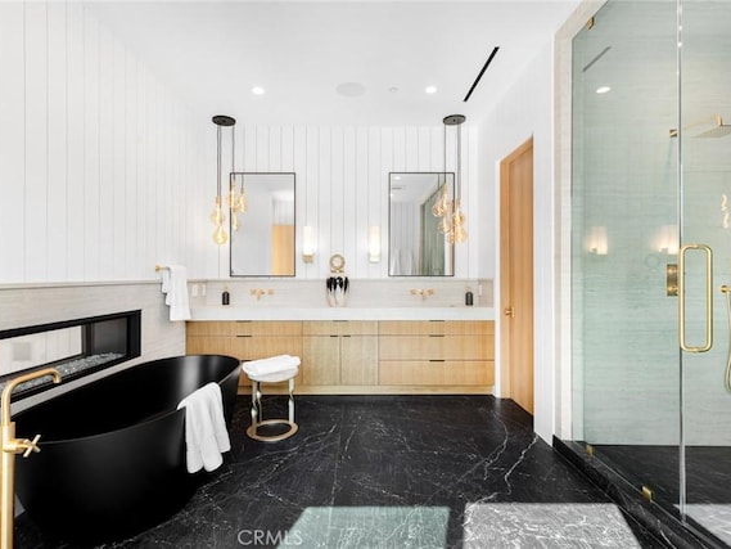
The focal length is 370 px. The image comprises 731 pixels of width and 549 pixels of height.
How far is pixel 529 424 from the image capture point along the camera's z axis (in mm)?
3043

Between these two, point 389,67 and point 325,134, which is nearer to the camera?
point 389,67

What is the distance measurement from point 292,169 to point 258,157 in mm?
397

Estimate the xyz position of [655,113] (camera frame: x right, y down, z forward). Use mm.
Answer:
(1581, -875, 2016)

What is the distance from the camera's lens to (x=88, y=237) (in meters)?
2.33

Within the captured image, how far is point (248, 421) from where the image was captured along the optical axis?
3149mm

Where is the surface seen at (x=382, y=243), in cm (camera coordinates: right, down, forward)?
(19, -35, 417)

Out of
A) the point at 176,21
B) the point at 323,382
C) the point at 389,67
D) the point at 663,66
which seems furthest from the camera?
the point at 323,382

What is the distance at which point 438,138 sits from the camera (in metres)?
4.18

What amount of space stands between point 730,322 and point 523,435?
5.09ft

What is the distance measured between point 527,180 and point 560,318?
50.7 inches

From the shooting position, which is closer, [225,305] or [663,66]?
[663,66]

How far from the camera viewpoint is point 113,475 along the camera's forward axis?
154cm

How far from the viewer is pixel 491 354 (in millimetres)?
3663

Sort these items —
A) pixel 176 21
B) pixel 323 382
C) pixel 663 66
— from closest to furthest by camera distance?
pixel 663 66 → pixel 176 21 → pixel 323 382

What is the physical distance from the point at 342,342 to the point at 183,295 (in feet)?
5.05

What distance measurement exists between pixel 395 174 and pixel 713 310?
9.90ft

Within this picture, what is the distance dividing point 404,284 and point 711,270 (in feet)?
8.92

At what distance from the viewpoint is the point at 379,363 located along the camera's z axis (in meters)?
3.66

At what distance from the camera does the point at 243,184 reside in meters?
4.12

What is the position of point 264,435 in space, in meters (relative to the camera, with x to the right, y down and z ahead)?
(-0.79, 1.25, 2.84)

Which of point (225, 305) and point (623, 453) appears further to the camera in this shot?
point (225, 305)

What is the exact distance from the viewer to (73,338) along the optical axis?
7.60 feet
